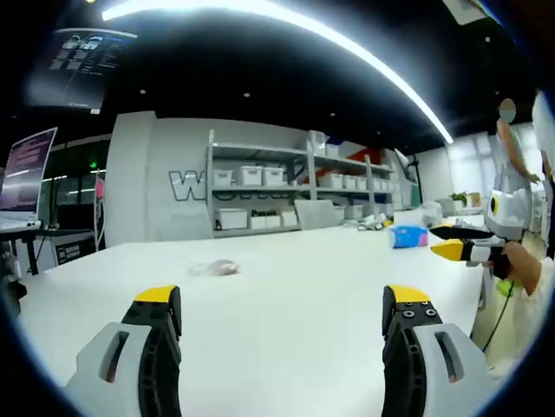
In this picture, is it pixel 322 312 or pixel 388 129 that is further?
pixel 388 129

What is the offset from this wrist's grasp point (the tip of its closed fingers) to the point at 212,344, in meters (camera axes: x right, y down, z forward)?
(-0.070, 0.093, 0.023)

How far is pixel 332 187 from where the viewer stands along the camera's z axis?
3.14 metres

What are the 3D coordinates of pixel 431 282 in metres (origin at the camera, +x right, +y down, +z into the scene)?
(0.263, 0.128, 0.222)

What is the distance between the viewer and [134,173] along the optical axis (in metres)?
1.96

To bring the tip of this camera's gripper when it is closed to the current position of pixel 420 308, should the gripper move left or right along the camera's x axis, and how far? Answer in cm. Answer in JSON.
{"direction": "right", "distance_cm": 7.7}

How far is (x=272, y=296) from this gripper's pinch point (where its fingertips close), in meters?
0.18

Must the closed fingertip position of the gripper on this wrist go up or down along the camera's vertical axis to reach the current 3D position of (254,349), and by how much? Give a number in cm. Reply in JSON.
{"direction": "down", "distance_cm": 9.1}

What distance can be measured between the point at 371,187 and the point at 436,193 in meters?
2.57

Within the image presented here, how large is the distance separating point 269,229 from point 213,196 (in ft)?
3.24

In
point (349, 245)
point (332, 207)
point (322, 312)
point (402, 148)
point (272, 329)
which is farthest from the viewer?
point (402, 148)

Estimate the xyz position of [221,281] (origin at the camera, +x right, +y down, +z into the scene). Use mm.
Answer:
(-127, 152, 357)

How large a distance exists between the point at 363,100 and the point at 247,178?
2.55 meters

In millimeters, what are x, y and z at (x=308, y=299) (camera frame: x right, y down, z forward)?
(43, 142, 264)

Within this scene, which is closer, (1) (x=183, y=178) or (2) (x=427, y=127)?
(1) (x=183, y=178)

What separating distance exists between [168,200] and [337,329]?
279.0 cm

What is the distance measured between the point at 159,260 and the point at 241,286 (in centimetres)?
38.3

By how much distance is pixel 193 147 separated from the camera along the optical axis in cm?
260.4

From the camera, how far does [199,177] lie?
8.597 ft

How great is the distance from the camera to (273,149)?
102.02 inches

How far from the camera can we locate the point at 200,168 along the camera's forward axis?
8.669 feet

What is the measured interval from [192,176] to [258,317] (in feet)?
9.12

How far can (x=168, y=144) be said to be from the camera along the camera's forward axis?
2.40 m

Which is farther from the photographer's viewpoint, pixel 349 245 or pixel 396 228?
pixel 349 245

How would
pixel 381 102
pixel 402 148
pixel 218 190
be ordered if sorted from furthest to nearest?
1. pixel 402 148
2. pixel 381 102
3. pixel 218 190

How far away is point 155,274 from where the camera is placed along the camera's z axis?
358mm

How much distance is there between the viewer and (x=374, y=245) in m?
0.61
